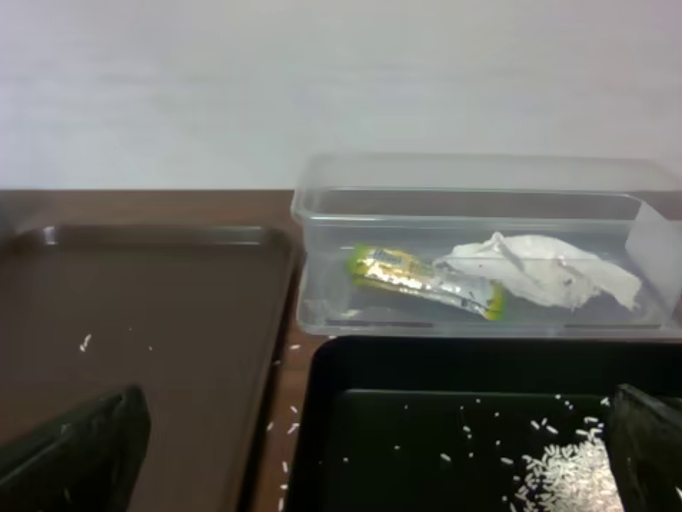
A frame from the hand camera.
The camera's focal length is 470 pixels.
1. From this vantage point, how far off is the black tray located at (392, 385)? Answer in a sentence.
The black tray located at (392, 385) lies at roughly 31.5 centimetres from the camera.
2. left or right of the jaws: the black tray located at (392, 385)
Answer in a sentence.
The lateral correction needed for the black tray located at (392, 385) is to the right.
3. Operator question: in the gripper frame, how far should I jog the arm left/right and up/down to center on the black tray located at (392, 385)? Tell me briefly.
It's 1.4 centimetres to the right and 14.0 centimetres down.
